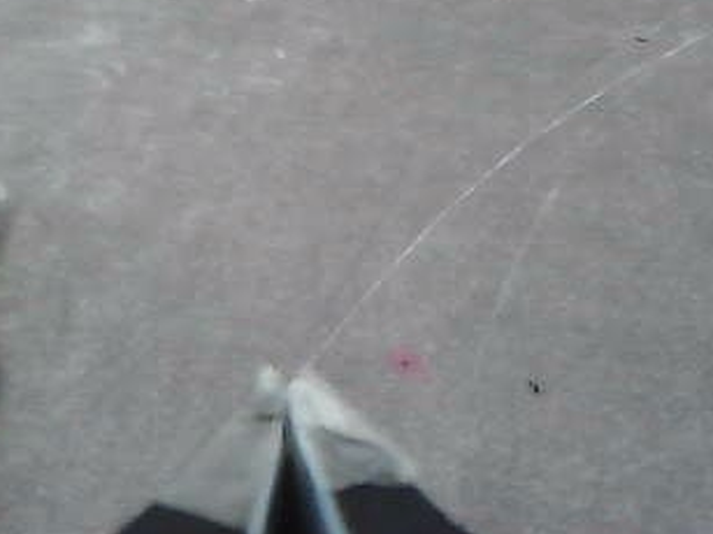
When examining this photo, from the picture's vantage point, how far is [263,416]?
0.386ft

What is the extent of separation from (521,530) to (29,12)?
1.131ft

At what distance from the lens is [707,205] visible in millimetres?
392

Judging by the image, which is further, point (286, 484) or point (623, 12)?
point (623, 12)

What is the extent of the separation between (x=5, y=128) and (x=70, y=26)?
95mm

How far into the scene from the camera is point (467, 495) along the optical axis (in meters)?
0.278

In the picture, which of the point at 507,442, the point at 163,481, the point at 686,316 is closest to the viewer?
the point at 163,481

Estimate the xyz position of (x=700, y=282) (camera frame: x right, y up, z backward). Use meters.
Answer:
(0.113, -0.005, -0.355)

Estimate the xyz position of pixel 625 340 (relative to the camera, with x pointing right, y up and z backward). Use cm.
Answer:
(8.2, -2.2, -32.9)

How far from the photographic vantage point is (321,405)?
0.393 feet

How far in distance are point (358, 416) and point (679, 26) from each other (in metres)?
0.312

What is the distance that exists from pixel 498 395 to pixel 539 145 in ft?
0.472

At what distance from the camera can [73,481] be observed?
270mm

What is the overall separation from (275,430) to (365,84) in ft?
1.143

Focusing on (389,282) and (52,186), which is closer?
(389,282)

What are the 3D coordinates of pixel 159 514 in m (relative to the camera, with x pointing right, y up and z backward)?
(-0.018, -0.022, -0.094)

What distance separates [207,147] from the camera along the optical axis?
0.399 metres

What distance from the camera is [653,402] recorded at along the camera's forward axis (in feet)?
1.014

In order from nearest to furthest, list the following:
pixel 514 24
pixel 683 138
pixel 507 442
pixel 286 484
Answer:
pixel 286 484 → pixel 507 442 → pixel 683 138 → pixel 514 24

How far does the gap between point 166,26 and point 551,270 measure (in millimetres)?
230

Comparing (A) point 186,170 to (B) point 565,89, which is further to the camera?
(B) point 565,89

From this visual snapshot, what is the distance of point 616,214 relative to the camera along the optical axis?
1.254ft

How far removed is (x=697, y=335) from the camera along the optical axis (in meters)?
0.334
